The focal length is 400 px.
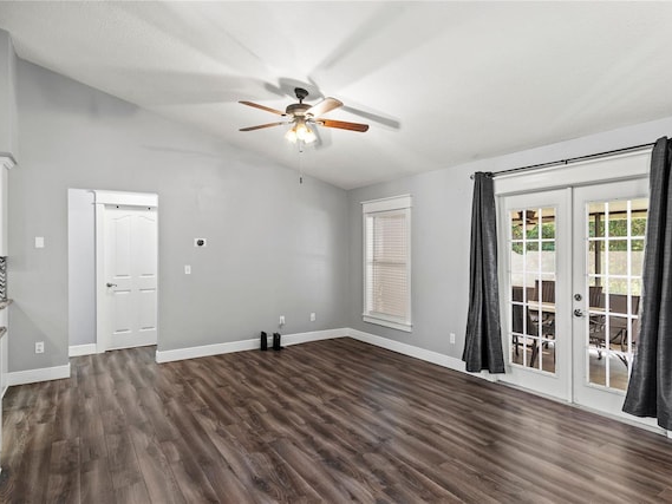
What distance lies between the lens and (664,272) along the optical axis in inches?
114

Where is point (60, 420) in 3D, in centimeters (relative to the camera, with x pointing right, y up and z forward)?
(-237, -146, 358)

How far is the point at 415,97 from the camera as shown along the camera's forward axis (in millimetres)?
3504

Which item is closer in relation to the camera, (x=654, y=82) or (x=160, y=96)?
(x=654, y=82)

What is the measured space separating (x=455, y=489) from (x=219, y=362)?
3.64 m

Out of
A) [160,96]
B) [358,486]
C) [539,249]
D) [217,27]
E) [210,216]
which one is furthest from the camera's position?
[210,216]

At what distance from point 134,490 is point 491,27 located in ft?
11.8

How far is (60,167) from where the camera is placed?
4812mm

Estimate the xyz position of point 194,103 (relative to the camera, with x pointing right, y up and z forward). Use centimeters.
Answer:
(-164, 173, 476)

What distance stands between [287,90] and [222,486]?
3329 mm

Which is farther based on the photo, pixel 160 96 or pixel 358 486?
pixel 160 96

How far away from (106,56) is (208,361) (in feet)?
12.0

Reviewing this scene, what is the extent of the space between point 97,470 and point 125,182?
3.50 meters

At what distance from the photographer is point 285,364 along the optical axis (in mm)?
5205

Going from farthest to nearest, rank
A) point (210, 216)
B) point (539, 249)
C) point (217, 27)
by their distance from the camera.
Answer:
point (210, 216) > point (539, 249) > point (217, 27)

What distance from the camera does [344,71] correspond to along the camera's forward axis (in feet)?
10.9

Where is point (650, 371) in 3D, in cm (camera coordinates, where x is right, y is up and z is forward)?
(242, -92, 300)

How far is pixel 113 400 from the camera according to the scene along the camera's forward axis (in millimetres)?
4058

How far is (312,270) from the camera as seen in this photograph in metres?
6.52

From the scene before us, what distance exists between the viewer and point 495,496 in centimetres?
234

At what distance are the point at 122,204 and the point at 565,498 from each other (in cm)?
629

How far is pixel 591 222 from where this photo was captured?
3572 millimetres
